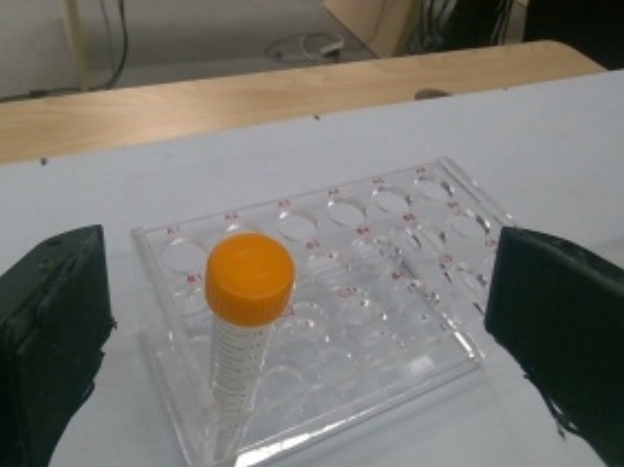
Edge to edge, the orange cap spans 2 centimetres.
